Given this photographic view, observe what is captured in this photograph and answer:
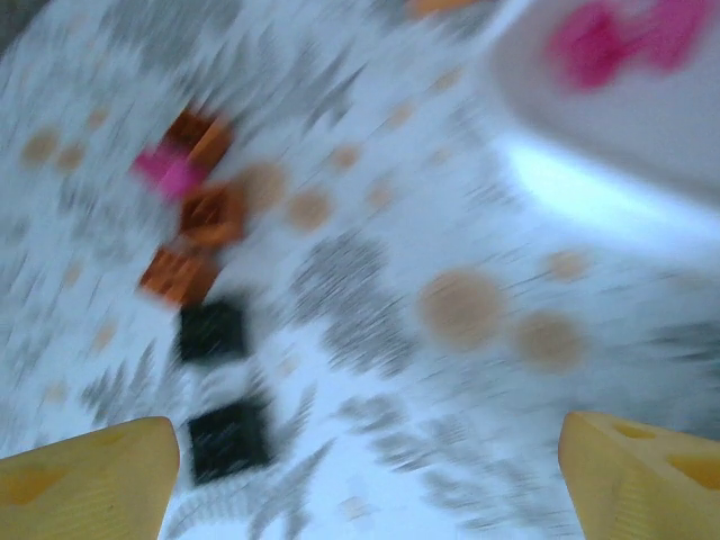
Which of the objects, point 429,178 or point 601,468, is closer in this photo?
point 601,468

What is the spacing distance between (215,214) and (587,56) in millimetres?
211

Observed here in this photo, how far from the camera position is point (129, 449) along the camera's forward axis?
0.251ft

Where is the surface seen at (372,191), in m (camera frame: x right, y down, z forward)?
(0.005, -0.044, 0.251)

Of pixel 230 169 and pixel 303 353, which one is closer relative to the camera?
pixel 303 353

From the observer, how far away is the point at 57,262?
0.982ft

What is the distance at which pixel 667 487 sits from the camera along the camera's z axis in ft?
0.20

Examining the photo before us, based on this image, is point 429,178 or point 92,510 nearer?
point 92,510

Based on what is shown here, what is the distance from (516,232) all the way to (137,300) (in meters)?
0.22

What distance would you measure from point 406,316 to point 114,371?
17.5cm

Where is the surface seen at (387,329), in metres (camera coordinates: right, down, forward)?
(0.012, 0.030, 0.219)

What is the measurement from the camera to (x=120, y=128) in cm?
33.3

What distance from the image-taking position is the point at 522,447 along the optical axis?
18.5cm

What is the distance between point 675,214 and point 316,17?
266 millimetres

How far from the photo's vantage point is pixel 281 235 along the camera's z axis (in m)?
0.26

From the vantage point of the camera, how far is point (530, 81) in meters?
0.24

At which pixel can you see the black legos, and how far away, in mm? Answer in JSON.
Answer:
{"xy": [228, 439], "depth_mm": 200}

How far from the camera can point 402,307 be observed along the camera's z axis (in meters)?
0.22
